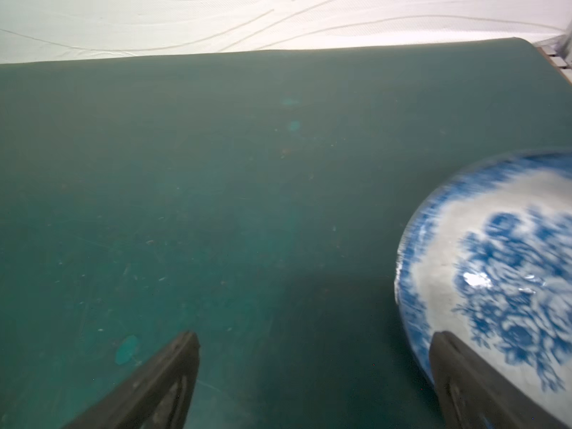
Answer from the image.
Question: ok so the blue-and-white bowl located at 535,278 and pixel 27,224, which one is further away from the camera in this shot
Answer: Pixel 27,224.

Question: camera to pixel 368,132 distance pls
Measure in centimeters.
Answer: 24.5 cm.

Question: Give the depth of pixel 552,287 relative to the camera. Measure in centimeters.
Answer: 12.0 cm.

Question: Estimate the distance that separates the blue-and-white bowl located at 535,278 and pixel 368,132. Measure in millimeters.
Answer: 174 mm.

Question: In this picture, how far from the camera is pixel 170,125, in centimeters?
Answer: 29.9 cm.

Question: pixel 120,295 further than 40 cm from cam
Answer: Nope.

